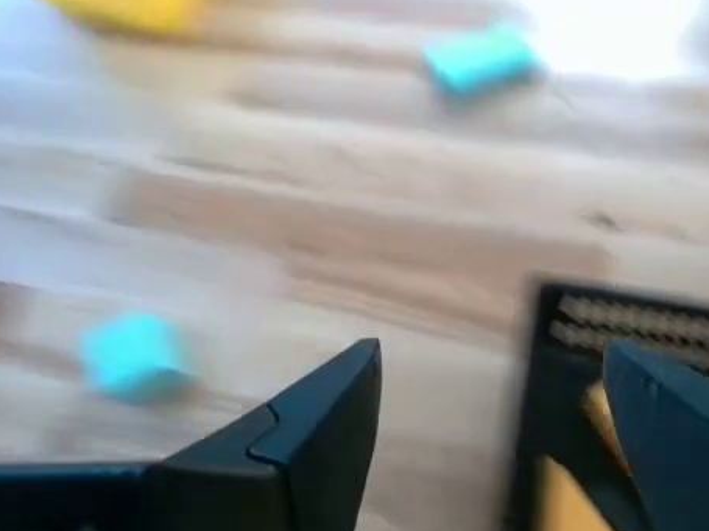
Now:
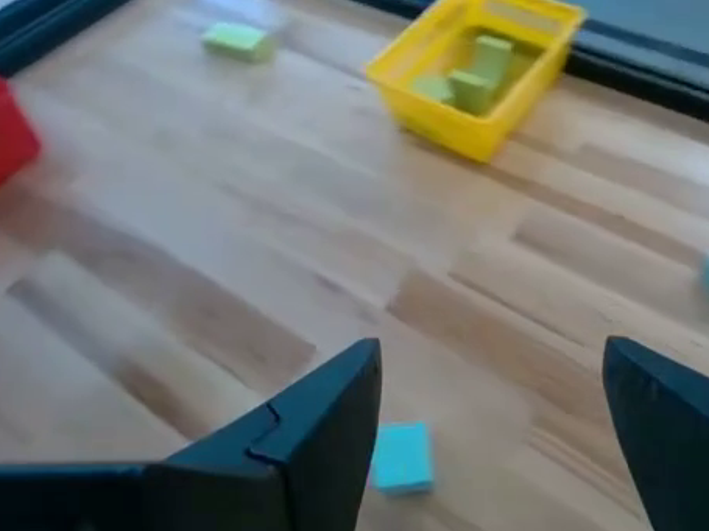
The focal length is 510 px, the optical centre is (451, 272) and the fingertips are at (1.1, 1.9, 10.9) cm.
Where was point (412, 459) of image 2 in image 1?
[145, 354]
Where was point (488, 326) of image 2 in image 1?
[222, 200]
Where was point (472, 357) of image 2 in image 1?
[211, 236]
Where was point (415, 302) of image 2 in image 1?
[131, 202]
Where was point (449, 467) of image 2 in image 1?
[216, 354]
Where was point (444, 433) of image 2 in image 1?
[196, 322]
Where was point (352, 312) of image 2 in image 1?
[62, 235]
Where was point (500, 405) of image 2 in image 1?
[249, 273]
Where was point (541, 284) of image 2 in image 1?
[272, 141]
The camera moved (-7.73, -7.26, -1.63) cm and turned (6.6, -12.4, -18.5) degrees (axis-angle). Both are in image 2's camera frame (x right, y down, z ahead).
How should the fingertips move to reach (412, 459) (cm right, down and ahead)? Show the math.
In image 1: (145, 354)
Lens distortion: small
Corrected for the turn = (145, 354) rotated by (-6.6, 12.4, 18.5) degrees = (257, 326)
Shift in x = 257 - 412 = -155 px
Pixels from centre = 257 - 451 = -194 px
Depth = (focal length * move right - pixels from centre * move ahead) / shift = (510 * (-7.73) - (-194) * (-1.63)) / (-155) = (-3942.3 - 316.22) / (-155) = -4258.52 / (-155) = 27.5 cm
Right of the camera = (x - centre x) * depth / focal length = (412 - 451) * 27.5 / 510 = -2.1 cm
Down from the camera = (y - centre y) * depth / focal length = (459 - 272) * 27.5 / 510 = 10.1 cm
From the fingertips = (right, down, depth) - fingertips = (-2.1, 10.1, 27.5) - (1.1, 1.9, 10.9) = (-3.2, 8.2, 16.6) cm
If I closed now, would that point be between the fingertips? no
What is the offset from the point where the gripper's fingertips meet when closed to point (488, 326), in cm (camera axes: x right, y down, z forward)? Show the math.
In image 1: (222, 200)
Lens distortion: small
Corrected for the turn = (222, 200) rotated by (-6.6, 12.4, 18.5) degrees = (368, 215)
Shift in x = 368 - 488 = -120 px
Pixels from centre = 368 - 451 = -83 px
Depth = (focal length * move right - pixels from centre * move ahead) / shift = (510 * (-7.73) - (-83) * (-1.63)) / (-120) = (-3942.3 - 135.29) / (-120) = -4077.59 / (-120) = 34.0 cm
Right of the camera = (x - centre x) * depth / focal length = (488 - 451) * 34.0 / 510 = 2.5 cm
Down from the camera = (y - centre y) * depth / focal length = (326 - 272) * 34.0 / 510 = 3.6 cm
From the fingertips = (right, down, depth) - fingertips = (2.5, 3.6, 34.0) - (1.1, 1.9, 10.9) = (1.4, 1.7, 23.1) cm
If I closed now, would that point be between the fingertips? no
